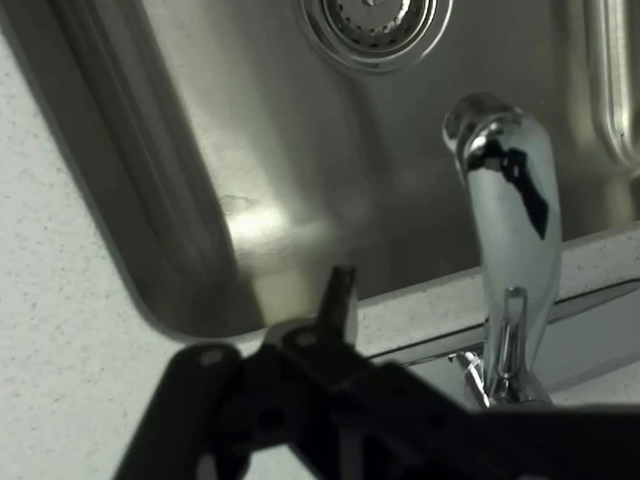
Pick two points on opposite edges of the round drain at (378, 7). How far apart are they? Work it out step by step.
Physical size ≈ 11.8 cm
Opposite edges: (303, 7), (449, 7)
Size in the image = 449 - 303 = 146 px
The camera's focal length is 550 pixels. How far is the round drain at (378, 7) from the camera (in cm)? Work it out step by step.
Distance = focal length × physical size / size in the image = 550 × 11.8 / 146 = 44.5 cm
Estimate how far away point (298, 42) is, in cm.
42.3
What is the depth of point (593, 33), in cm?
45.6
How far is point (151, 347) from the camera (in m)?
0.32
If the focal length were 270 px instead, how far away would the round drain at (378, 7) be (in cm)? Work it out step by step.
Distance = focal length × physical size / size in the image = 270 × 11.8 / 146 = 21.8 cm
